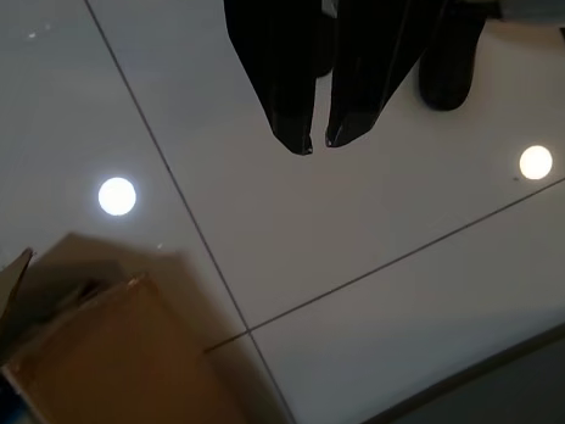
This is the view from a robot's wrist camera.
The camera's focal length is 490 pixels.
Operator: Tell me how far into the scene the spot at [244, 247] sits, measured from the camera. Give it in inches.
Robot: 26.1 in.
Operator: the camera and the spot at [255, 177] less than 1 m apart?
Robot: Yes.
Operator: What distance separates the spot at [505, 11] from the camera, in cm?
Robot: 47.5 cm.
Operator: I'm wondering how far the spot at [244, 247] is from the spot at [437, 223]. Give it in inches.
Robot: 10.4 in.
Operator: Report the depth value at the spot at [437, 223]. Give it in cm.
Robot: 67.5 cm.
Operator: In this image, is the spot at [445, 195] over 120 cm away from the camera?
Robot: No.
